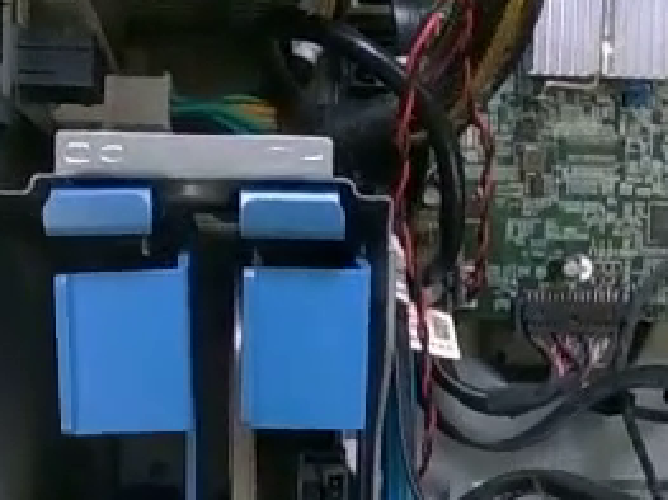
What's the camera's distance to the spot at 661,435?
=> 32.4 cm.
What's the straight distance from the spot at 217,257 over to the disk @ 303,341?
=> 2.1 cm.
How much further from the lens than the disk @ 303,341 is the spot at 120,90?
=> 5.0 cm.
